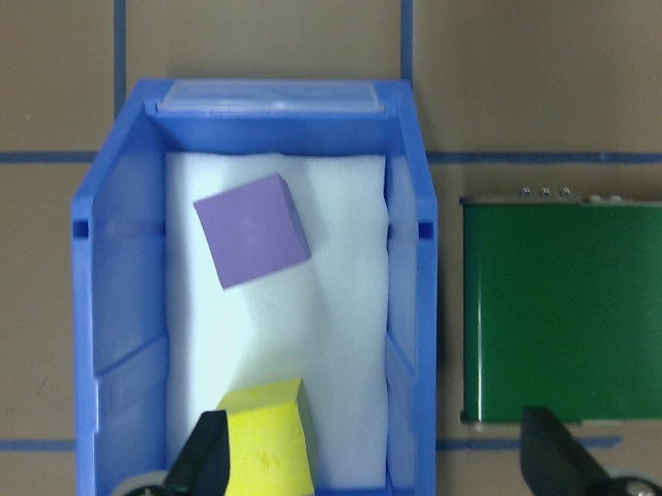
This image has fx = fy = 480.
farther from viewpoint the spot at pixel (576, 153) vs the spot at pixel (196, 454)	The spot at pixel (576, 153)
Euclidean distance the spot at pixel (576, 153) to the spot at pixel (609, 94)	5.2 cm
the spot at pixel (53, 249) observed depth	38.1 cm
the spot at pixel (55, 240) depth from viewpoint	38.1 cm
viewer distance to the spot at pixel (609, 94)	37.3 cm
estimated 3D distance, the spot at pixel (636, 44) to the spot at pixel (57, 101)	45.5 cm
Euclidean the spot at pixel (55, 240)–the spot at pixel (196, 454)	32.9 cm
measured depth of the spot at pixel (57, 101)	37.6 cm
